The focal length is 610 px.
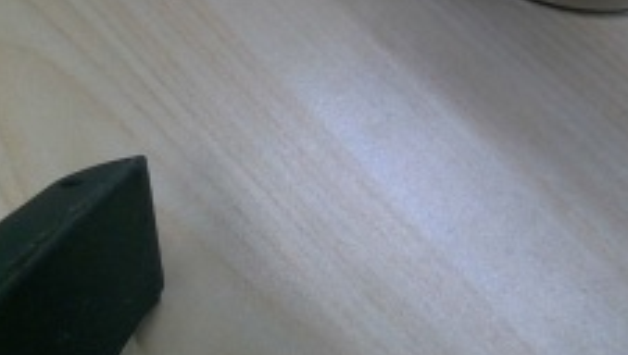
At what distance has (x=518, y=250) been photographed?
0.317 feet

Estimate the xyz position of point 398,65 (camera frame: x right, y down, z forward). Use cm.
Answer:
(1.6, -2.2, 11.4)

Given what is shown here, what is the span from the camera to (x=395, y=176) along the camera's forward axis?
0.344 ft

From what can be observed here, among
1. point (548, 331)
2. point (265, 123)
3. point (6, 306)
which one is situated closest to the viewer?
point (6, 306)

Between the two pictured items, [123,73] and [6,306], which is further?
[123,73]

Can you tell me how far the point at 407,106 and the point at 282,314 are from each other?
4.3 cm

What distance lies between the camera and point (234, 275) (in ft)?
0.33

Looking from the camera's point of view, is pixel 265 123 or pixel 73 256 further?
pixel 265 123

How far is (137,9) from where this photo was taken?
12.7cm

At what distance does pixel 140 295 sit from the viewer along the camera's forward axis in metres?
0.08

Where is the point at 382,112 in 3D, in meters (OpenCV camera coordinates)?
(0.013, -0.012, 0.110)

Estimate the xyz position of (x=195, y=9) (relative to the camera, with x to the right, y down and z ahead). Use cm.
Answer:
(-2.3, -3.4, 12.5)

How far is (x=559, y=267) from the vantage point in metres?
0.10

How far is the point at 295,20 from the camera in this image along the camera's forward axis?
121 mm

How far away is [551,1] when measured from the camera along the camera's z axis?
0.11 metres

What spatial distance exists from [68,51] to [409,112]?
0.224ft

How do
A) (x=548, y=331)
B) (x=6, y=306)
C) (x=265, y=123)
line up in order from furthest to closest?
(x=265, y=123), (x=548, y=331), (x=6, y=306)

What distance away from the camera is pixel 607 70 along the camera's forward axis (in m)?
0.11

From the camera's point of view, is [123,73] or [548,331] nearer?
[548,331]

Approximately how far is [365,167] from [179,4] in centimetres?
5.3

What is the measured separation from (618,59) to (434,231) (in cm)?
5.0
